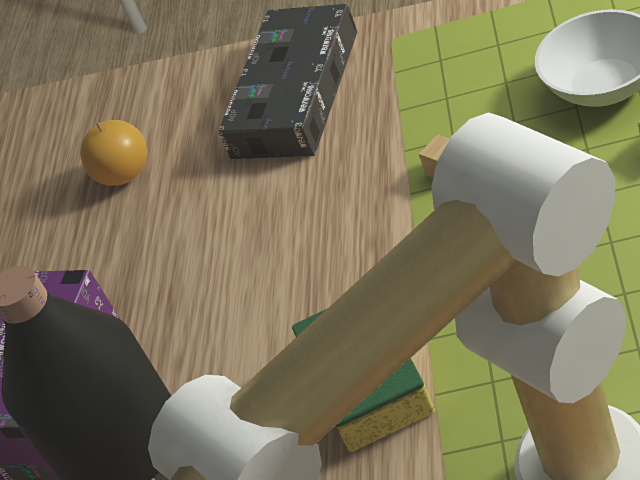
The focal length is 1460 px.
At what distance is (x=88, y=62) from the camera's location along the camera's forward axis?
315.3cm

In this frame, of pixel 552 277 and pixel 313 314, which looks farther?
pixel 313 314

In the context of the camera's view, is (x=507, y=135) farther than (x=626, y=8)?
No

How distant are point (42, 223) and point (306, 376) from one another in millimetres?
609

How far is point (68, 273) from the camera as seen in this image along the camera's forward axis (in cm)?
118.6

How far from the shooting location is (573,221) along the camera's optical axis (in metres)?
0.788

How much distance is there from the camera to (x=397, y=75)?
1348 mm

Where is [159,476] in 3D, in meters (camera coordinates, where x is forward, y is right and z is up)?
(0.915, -0.100, -0.148)

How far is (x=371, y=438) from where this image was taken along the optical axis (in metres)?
1.070

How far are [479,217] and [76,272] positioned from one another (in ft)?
1.593

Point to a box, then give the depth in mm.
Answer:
(289, 83), 1330 mm

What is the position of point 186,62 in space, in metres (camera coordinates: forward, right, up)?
(1.462, -0.133, 0.177)

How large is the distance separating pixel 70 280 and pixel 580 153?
20.87 inches

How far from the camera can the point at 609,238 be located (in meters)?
1.138

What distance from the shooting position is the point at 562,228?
2.571ft

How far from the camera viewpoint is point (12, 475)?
1148mm

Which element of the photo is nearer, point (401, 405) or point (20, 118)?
point (401, 405)

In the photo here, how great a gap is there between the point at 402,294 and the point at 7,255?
0.638 meters
